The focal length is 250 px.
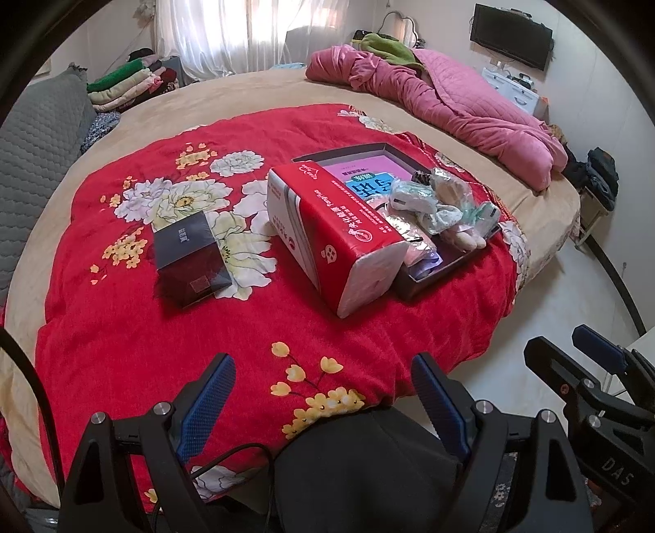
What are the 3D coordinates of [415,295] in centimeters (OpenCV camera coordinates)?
(10.7, 1.0, 28.5)

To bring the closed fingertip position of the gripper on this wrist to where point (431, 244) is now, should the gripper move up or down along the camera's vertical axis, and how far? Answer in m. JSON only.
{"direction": "up", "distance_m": 0.081}

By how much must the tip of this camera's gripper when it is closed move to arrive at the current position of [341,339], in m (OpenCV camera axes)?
(0.017, 0.018, 0.119)

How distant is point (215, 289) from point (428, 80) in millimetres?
1105

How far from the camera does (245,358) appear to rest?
0.228m

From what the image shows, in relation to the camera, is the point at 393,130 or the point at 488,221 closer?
the point at 488,221

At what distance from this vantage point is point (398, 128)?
2.073 feet

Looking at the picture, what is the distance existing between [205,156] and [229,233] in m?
0.282

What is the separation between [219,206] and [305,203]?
0.644 ft

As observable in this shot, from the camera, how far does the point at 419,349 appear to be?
0.262m

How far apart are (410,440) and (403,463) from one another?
0.031 m

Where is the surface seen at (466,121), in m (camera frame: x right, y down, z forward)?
(0.444, -0.519, 0.576)

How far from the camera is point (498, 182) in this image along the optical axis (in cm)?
50.1

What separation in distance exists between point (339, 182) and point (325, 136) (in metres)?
0.336

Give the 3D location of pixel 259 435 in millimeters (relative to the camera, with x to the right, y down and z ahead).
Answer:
(-60, 136, 197)

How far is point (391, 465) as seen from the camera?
17.8cm

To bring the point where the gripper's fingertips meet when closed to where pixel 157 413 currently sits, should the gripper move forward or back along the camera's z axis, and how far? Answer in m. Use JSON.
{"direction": "back", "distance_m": 0.063}

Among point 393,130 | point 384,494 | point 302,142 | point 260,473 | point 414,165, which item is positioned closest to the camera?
point 384,494

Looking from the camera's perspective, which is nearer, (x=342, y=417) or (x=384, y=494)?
(x=384, y=494)

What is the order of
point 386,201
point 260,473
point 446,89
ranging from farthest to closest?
1. point 446,89
2. point 386,201
3. point 260,473

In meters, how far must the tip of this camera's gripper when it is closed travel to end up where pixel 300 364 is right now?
0.107

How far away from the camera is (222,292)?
0.944ft

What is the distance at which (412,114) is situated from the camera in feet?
2.463

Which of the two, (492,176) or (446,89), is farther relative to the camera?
(446,89)

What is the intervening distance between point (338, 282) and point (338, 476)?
179mm

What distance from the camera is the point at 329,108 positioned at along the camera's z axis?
0.640 metres

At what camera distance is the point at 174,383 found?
0.213m
